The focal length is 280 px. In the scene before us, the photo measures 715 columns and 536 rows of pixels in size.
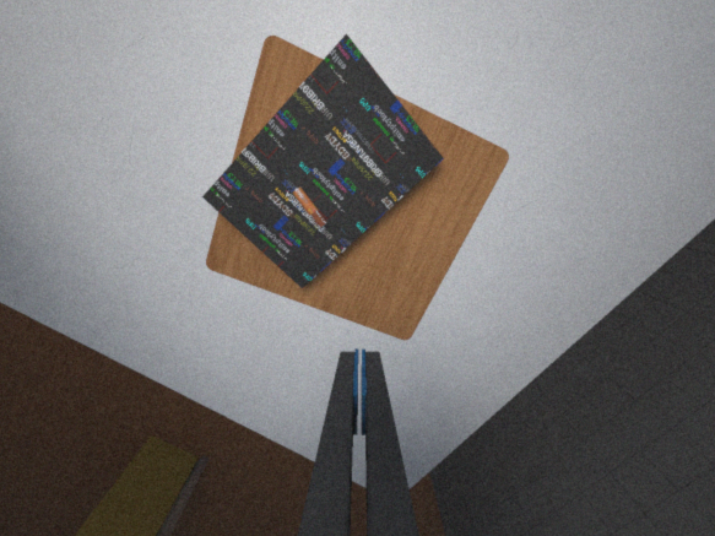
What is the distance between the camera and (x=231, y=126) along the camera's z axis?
288mm

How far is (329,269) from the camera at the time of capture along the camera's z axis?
33.9 cm

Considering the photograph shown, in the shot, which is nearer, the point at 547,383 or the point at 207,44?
the point at 207,44

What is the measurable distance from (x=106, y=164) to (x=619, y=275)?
59.9 cm

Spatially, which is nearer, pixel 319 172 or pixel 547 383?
pixel 319 172

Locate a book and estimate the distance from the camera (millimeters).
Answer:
[326,158], 279 millimeters

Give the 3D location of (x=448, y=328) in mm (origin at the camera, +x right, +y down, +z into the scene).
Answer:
(118, 77, 367)

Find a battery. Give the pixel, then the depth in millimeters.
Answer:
[309, 207], 284 millimeters

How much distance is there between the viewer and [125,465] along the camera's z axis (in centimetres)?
137.5

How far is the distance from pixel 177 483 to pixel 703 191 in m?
1.78

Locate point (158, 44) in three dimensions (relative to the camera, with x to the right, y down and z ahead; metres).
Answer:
(-0.186, -0.210, 0.265)

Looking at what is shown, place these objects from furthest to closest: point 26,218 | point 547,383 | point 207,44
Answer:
point 547,383, point 26,218, point 207,44

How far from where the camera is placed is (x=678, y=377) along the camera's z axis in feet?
1.20

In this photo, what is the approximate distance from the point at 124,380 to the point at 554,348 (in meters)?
1.54

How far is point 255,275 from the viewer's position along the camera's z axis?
34.1 cm

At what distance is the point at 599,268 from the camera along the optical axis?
0.34m

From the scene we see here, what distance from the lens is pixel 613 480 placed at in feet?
1.19

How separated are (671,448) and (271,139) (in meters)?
0.57

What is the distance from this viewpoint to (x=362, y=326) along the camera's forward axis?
1.201ft
